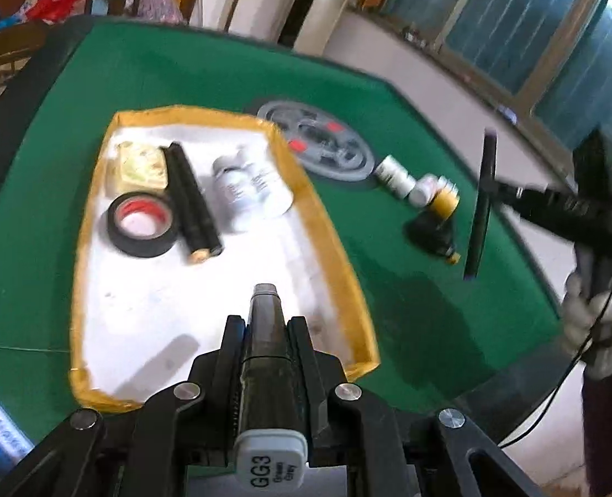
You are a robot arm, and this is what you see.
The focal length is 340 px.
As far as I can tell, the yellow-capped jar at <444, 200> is 475 mm from the camera.
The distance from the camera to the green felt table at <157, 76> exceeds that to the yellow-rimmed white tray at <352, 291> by 182 mm.
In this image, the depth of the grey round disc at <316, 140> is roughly 476 mm.
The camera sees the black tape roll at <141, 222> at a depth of 246 mm.
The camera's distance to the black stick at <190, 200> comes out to 279 mm.
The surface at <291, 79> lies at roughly 616 mm from the camera.
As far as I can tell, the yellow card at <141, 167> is 267 mm from the camera.
